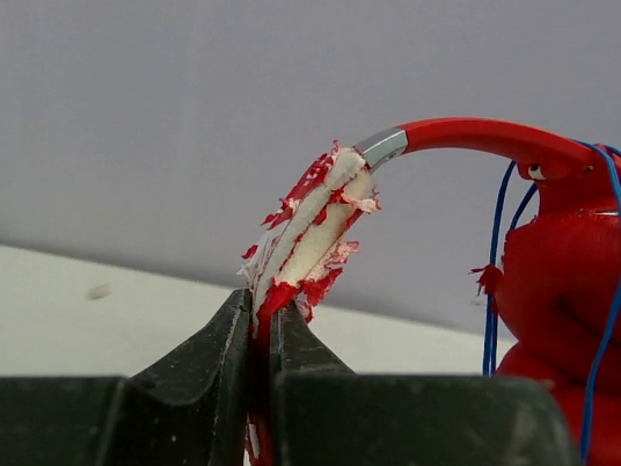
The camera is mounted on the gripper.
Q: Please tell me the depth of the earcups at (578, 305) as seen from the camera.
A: 15.9 centimetres
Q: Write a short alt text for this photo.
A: A dark gripper holds worn red headphones with peeling padding and blue cable in front of a plain grey background.
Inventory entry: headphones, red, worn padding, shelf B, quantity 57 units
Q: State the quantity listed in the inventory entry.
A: 57 units
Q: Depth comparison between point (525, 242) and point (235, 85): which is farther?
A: point (235, 85)
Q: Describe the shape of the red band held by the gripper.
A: It is a curved arch that bends over toward the right.
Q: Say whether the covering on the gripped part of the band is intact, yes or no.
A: No, it is torn.
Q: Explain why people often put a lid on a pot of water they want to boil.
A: A lid traps heat and steam, so the water boils faster.
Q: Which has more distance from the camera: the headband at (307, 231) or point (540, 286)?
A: point (540, 286)
